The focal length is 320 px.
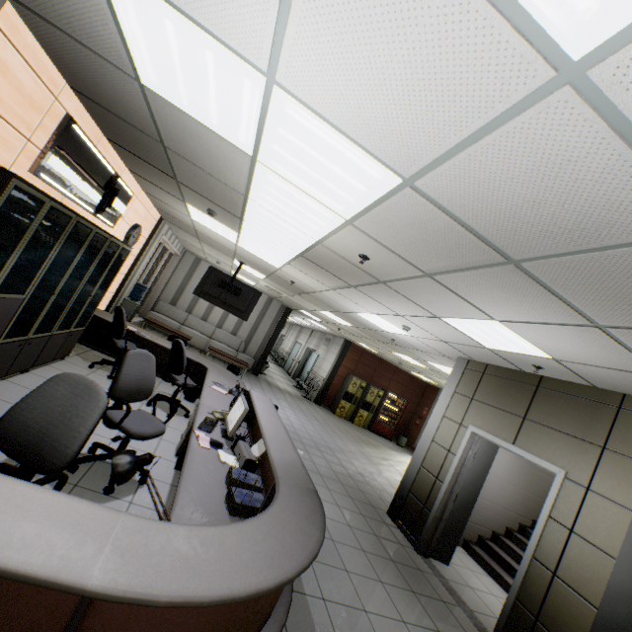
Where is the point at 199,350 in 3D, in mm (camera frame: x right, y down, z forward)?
(-4725, 1387, 12867)

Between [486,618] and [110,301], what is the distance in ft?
29.7

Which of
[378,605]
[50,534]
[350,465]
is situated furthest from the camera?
[350,465]

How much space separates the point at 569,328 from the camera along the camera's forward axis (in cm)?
283

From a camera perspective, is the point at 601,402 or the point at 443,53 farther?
the point at 601,402

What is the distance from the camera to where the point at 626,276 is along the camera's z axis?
186cm

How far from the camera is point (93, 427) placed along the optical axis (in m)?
2.00

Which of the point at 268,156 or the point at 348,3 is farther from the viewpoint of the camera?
the point at 268,156

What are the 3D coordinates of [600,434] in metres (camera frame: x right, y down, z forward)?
(3.34, 1.38, 3.70)

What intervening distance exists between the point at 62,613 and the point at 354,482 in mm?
6567

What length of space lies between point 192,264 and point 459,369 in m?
10.8

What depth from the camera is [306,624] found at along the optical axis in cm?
266

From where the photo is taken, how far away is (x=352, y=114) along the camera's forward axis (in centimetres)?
171

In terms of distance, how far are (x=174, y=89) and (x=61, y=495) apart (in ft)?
8.52

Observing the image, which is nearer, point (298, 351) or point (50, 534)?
point (50, 534)

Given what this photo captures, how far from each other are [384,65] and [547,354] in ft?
12.3

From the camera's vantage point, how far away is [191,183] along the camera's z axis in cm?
420

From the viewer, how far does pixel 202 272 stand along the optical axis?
13.0 metres

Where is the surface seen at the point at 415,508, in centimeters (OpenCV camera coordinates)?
(172, 332, 547)

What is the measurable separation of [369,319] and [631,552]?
5.03 metres

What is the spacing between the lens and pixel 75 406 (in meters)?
2.03

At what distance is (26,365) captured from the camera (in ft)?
13.6

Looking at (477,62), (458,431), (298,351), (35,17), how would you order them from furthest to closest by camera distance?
(298,351), (458,431), (35,17), (477,62)
